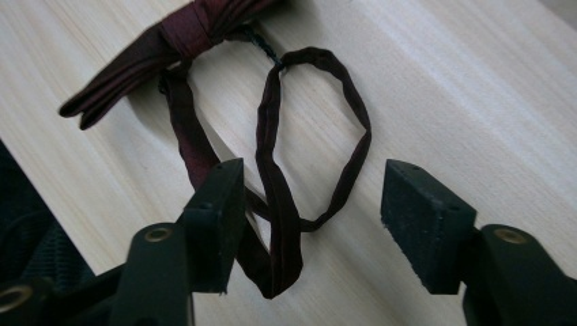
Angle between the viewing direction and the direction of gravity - 11 degrees
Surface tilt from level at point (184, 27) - 18 degrees
